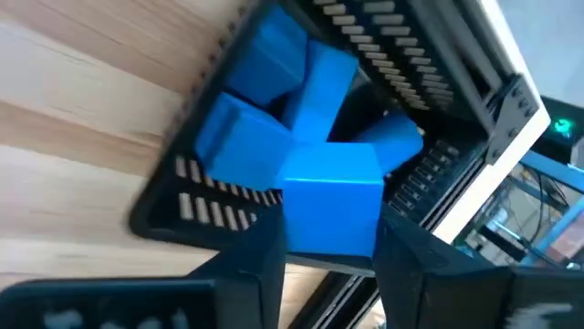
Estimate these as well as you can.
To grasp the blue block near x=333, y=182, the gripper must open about 0.029 meters.
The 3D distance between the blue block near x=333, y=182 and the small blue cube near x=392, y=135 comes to 0.089 meters.
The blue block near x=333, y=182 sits 0.088 meters from the camera.
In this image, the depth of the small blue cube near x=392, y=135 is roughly 0.164 meters.
